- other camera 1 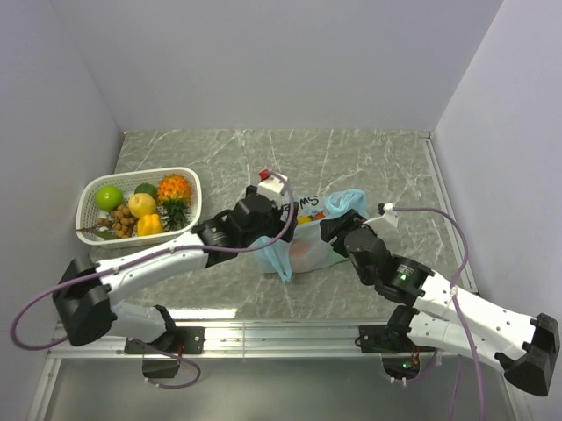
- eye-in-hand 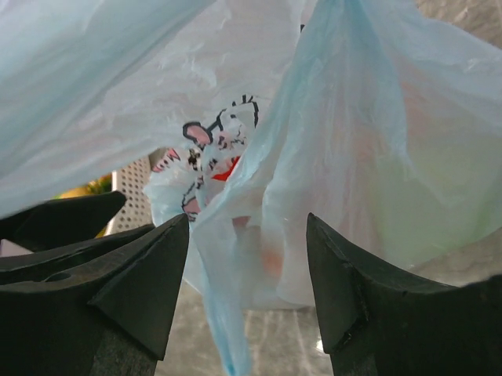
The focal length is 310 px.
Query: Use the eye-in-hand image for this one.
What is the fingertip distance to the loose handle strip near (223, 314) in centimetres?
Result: About 16.3 centimetres.
